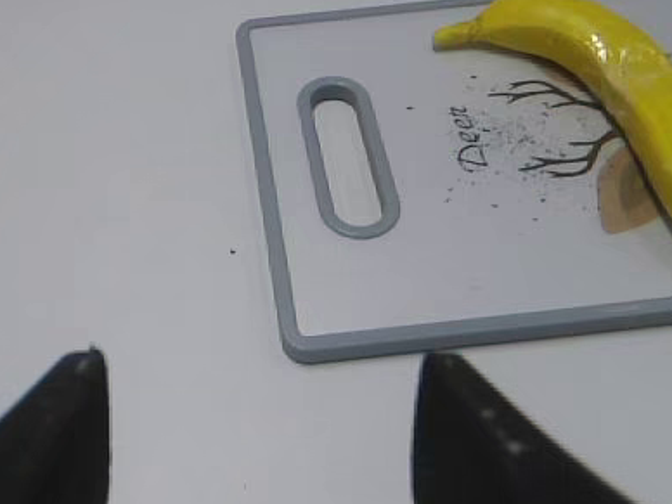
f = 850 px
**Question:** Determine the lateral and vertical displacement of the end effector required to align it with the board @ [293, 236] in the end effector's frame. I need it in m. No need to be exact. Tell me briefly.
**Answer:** Shift 0.02 metres right and 0.09 metres down.

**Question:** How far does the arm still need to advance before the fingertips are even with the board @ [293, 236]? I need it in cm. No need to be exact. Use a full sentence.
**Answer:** Along the tool axis, the board @ [293, 236] sits beyond the tool tip by 28 centimetres.

